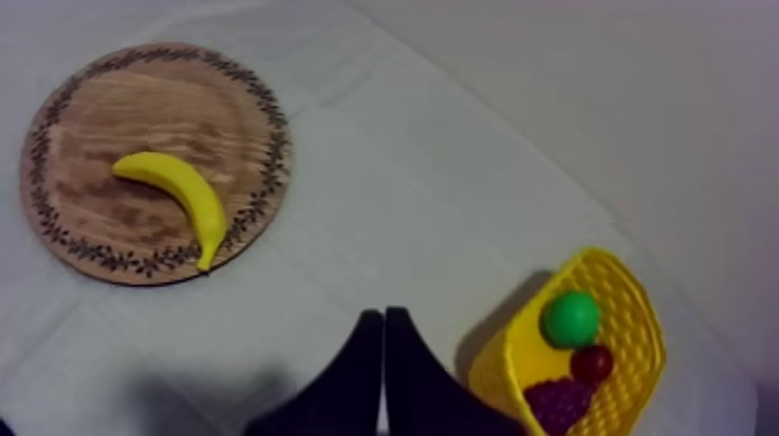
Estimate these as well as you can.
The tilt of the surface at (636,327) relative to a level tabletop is 83 degrees.
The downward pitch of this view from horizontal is 57 degrees.
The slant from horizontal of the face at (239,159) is 13 degrees.
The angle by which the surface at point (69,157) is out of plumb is 80 degrees.
